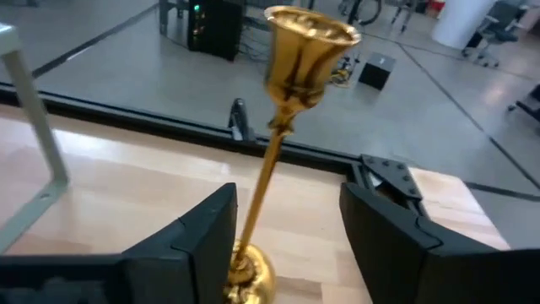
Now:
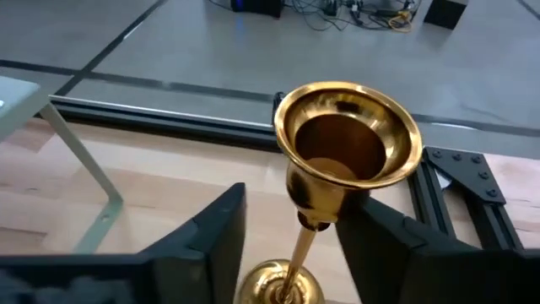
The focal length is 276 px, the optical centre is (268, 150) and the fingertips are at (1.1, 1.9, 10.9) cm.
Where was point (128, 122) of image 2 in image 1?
[79, 110]
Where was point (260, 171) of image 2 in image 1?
[216, 166]
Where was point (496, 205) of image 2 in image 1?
[416, 201]
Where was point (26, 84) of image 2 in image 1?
out of view
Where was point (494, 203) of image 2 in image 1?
[414, 198]
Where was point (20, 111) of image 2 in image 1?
out of view
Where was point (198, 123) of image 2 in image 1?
[156, 117]
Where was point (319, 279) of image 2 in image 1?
[271, 258]
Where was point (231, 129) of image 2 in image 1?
[187, 125]
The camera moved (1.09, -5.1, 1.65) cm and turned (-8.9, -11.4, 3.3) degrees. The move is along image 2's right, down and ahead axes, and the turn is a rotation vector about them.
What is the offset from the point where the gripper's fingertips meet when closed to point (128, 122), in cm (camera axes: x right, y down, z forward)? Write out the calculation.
In image 1: (79, 110)
Lens distortion: small
With the camera's turn undone = (79, 110) rotated by (8.9, 11.4, -3.3) degrees = (144, 80)
Parallax in y = 80 - 122 = -42 px
Pixels from centre = 80 - 150 = -70 px
Depth = (focal length × move down - pixels from centre × move ahead) / parallax = (276 × (-5.1) - (-70) × 1.65) / (-42) = (-1407.6 - (-115.5)) / (-42) = -1292.1 / (-42) = 30.8 cm
Right of the camera = (x - centre x) × depth / focal length = (128 - 268) × 30.8 / 276 = -15.6 cm
Down from the camera = (y - centre y) × depth / focal length = (122 - 150) × 30.8 / 276 = -3.1 cm
Offset = (right, down, depth) - fingertips = (-15.6, -3.1, 30.8) - (1.1, 1.9, 10.9) = (-16.7, -5.0, 19.9) cm
Would closing now pinch that exact spot? no
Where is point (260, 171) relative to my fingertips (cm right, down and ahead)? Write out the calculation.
In image 1: (216, 166)
Lens distortion: small
With the camera's turn undone = (216, 166) rotated by (8.9, 11.4, -3.3) degrees = (271, 124)
Parallax in y = 124 - 171 = -47 px
Pixels from centre = 124 - 150 = -26 px
Depth = (focal length × move down - pixels from centre × move ahead) / parallax = (276 × (-5.1) - (-26) × 1.65) / (-47) = (-1407.6 - (-42.9)) / (-47) = -1364.7 / (-47) = 29.0 cm
Right of the camera = (x - centre x) × depth / focal length = (260 - 268) × 29.0 / 276 = -0.8 cm
Down from the camera = (y - centre y) × depth / focal length = (171 - 150) × 29.0 / 276 = 2.2 cm
Offset = (right, down, depth) - fingertips = (-0.8, 2.2, 29.0) - (1.1, 1.9, 10.9) = (-1.9, 0.3, 18.1) cm
Would closing now pinch that exact spot? no
